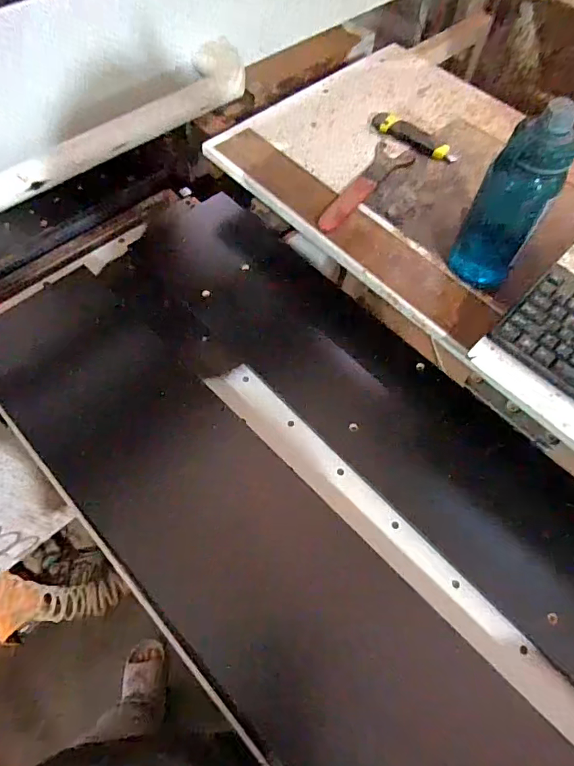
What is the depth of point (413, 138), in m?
0.798
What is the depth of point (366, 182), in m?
0.747
